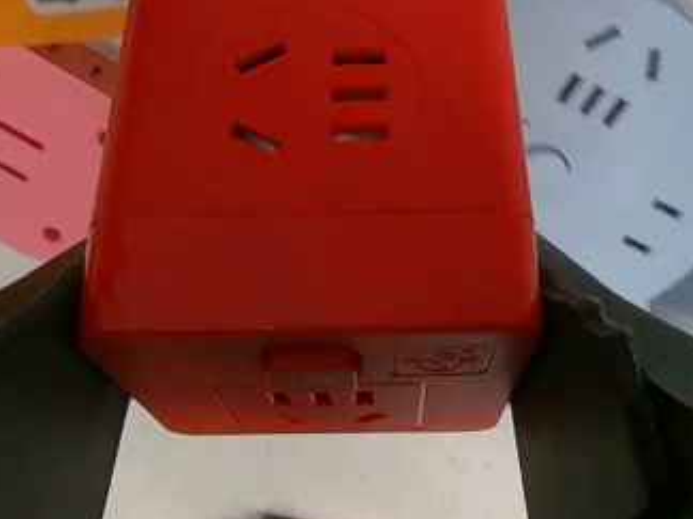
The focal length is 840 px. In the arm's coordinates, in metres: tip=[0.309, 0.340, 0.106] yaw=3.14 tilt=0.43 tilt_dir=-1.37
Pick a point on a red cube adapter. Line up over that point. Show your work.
Red cube adapter: at (313, 248)
Going straight down, the gripper lands at: (324, 238)
Error right in the image ≈ 0.004 m
Error up in the image ≈ 0.023 m
Image right, in the arm's axes = (cos(yaw), sin(yaw)) = (cos(3.14), sin(3.14)) = (-1.000, 0.002)
Image up, in the arm's axes = (-sin(yaw), cos(yaw)) = (-0.002, -1.000)
Move = error right × image right + error up × image up = 0.004 × (-1.000, 0.002) + 0.023 × (-0.002, -1.000) = (-0.004, -0.023) m
New position = tip + move = (0.309, 0.340) + (-0.004, -0.023) = (0.305, 0.317) m
Length of the move = √((-0.004)² + (-0.023)²) = 0.023 m
Lined up before moving (within 0.02 m)? 0.023 ≥ 0.02, so no
